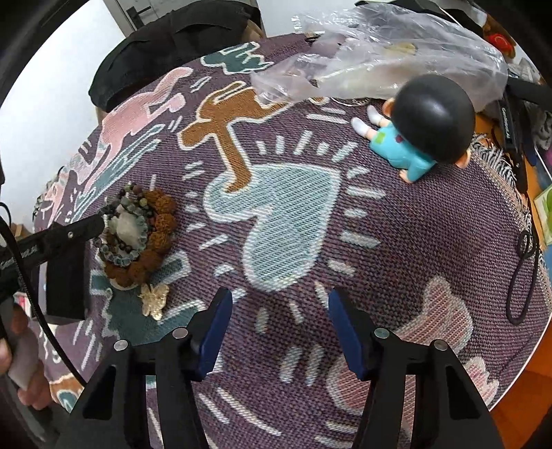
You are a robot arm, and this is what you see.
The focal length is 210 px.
1. In this picture, how far from the camera is point 354,313?
A. 9.0 cm
B. 6.1 cm
C. 4.1 cm
A.
2. How far into the scene is point 243,134, counting from the camera?
A. 19.4 cm
B. 31.9 cm
A.
3. which one closer to camera, point 127,197 or point 337,286?
A. point 337,286
B. point 127,197
A.
4. Which is at a greater distance from the camera, point 141,343 or point 459,288?
A. point 141,343
B. point 459,288
A.
5. the depth at point 178,227?
A. 17.2 cm
B. 5.1 cm
C. 9.3 cm
D. 31.7 cm
A.
